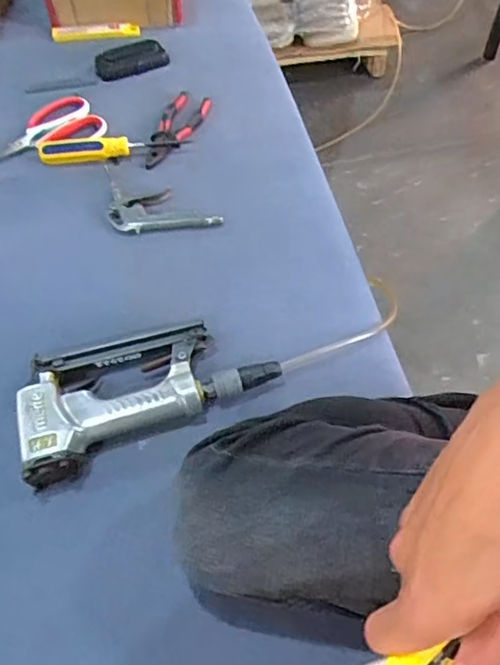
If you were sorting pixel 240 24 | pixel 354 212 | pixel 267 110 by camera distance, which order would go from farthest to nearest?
pixel 354 212 > pixel 240 24 > pixel 267 110

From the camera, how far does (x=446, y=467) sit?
0.27m

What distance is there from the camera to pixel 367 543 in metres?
0.41

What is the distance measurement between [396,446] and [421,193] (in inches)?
60.39

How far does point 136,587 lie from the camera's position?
51.3 cm

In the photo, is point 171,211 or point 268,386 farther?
point 171,211

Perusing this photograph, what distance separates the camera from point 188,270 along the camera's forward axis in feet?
2.27

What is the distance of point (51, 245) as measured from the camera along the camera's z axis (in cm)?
71.4

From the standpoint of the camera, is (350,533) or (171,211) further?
(171,211)

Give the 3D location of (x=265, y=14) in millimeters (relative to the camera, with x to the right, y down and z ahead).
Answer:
(56, -1104, 1996)

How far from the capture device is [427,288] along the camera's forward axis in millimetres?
1755

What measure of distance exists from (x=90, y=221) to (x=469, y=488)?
0.60 metres

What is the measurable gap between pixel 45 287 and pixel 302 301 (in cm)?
29.6

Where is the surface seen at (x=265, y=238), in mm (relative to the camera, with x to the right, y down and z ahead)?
(19, -119, 731)

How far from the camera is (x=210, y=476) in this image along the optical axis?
0.45 metres

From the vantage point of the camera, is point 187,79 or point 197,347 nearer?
point 197,347

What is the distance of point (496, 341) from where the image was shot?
1502mm

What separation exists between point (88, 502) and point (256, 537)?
0.630ft

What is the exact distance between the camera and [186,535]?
45.3cm

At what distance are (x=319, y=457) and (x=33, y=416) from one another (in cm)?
27.9

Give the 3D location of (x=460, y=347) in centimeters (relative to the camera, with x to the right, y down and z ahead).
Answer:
(55.7, 4.1, 151.7)

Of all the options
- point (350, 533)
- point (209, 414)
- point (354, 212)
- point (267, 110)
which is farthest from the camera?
point (354, 212)

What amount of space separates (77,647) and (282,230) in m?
0.49
